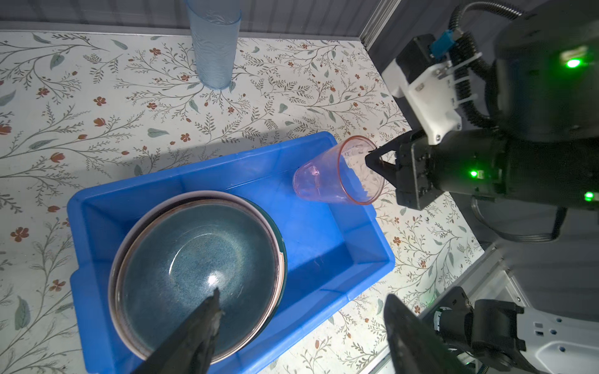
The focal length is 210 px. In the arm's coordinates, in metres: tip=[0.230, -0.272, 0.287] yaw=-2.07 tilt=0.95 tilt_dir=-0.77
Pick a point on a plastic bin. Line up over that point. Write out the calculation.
Plastic bin: at (340, 259)
Going straight down, the gripper lands at: (245, 298)
Gap right in the image ≈ 0.184 m
Gap up in the image ≈ 0.058 m
Image right, in the arm's axes = (cos(yaw), sin(yaw)) = (cos(-2.07), sin(-2.07)) = (-0.479, -0.878)
Image up, in the arm's axes = (-sin(yaw), cos(yaw)) = (0.878, -0.479)
Move = gap right × image right + gap up × image up = 0.184 × (-0.479, -0.878) + 0.058 × (0.878, -0.479) = (-0.037, -0.189) m
Goal = tip + move = (0.230, -0.272) + (-0.037, -0.189) = (0.193, -0.461) m
Distance to move = √((-0.037)² + (-0.189)²) = 0.193 m
Lined up before the move (within 0.02 m)? 0.193 ≥ 0.02, so no
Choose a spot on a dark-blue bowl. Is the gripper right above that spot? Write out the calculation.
Dark-blue bowl: at (200, 259)
Going straight down, the gripper lands at: (245, 298)
Gap right in the image ≈ -0.056 m
Gap up in the image ≈ 0.039 m
Image right, in the arm's axes = (cos(yaw), sin(yaw)) = (cos(-2.07), sin(-2.07)) = (-0.479, -0.878)
Image up, in the arm's axes = (-sin(yaw), cos(yaw)) = (0.878, -0.479)
Move = gap right × image right + gap up × image up = -0.056 × (-0.479, -0.878) + 0.039 × (0.878, -0.479) = (0.061, 0.030) m
Goal = tip + move = (0.230, -0.272) + (0.061, 0.030) = (0.291, -0.242) m
Distance to move = √(0.061² + 0.030²) = 0.068 m
Lined up (within 0.02 m)? 0.068 ≥ 0.02, so no
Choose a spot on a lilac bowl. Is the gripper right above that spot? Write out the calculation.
Lilac bowl: at (119, 260)
Going straight down, the gripper lands at: (245, 298)
Gap right in the image ≈ -0.115 m
Gap up in the image ≈ 0.029 m
Image right, in the arm's axes = (cos(yaw), sin(yaw)) = (cos(-2.07), sin(-2.07)) = (-0.479, -0.878)
Image up, in the arm's axes = (-sin(yaw), cos(yaw)) = (0.878, -0.479)
Move = gap right × image right + gap up × image up = -0.115 × (-0.479, -0.878) + 0.029 × (0.878, -0.479) = (0.081, 0.087) m
Goal = tip + move = (0.230, -0.272) + (0.081, 0.087) = (0.311, -0.185) m
Distance to move = √(0.081² + 0.087²) = 0.119 m
Lined up (within 0.02 m)? 0.119 ≥ 0.02, so no
